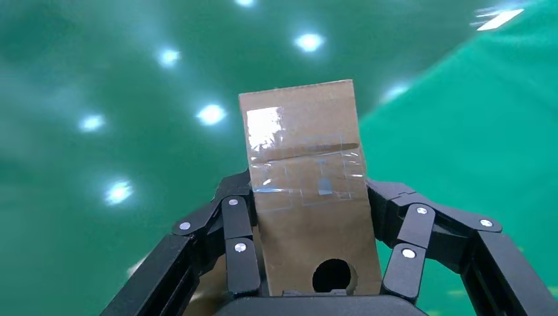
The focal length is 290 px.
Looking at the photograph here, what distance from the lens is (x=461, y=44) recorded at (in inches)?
23.34

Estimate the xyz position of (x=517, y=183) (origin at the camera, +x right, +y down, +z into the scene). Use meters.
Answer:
(0.413, 0.038, 0.492)

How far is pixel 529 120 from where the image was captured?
0.514 m

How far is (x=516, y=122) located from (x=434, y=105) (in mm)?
139

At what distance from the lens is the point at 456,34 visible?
0.604 metres

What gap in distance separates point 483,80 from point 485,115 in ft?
0.248

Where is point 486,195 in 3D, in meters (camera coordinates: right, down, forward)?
(0.362, 0.059, 0.497)

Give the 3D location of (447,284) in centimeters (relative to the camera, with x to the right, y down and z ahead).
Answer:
(27.9, 20.4, 47.3)

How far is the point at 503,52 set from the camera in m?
0.564

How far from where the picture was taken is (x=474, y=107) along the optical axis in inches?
21.41

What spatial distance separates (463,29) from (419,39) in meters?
0.091

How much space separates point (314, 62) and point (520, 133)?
16.69 inches

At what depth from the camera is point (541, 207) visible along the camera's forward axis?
473mm

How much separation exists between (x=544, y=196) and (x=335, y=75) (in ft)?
1.436

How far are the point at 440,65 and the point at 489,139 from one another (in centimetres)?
18.0

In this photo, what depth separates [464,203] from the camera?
500 mm

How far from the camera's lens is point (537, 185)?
48.4 centimetres

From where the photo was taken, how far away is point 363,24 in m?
0.670
